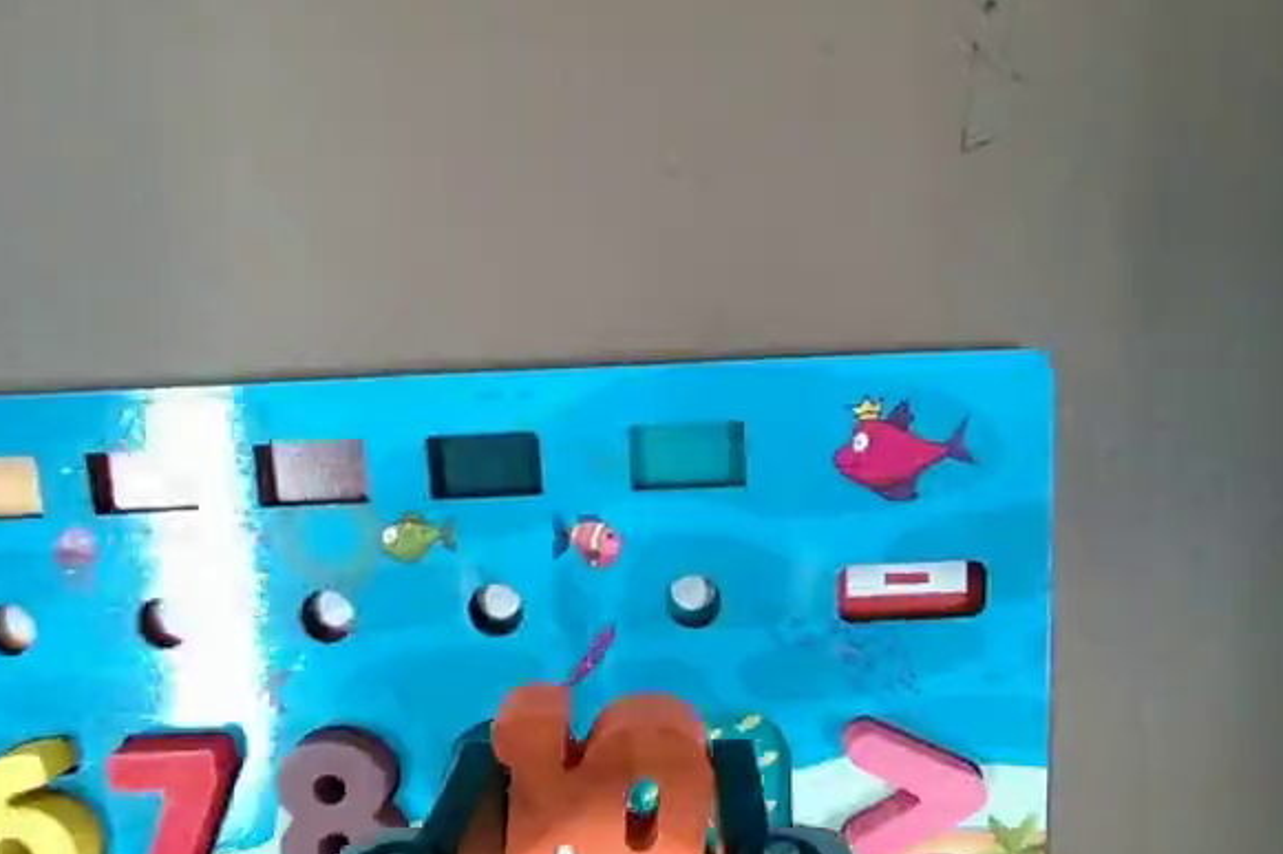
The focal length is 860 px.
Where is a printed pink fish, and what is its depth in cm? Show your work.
Position in the image: (592, 535)
Edges: (555, 541), (621, 541)
Span in pixels = 621 - 555 = 66 px
Real span ≈ 1.5 cm
Distance from the camera = focal length * real span / span in pixels = 860 * 1.5 / 66 = 19.5 cm
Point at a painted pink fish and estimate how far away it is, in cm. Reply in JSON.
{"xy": [886, 457], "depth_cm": 19.1}
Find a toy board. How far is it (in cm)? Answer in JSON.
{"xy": [268, 585], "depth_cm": 19.5}
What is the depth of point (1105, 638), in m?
0.200
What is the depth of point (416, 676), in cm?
19.8
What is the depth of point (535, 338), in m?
0.190
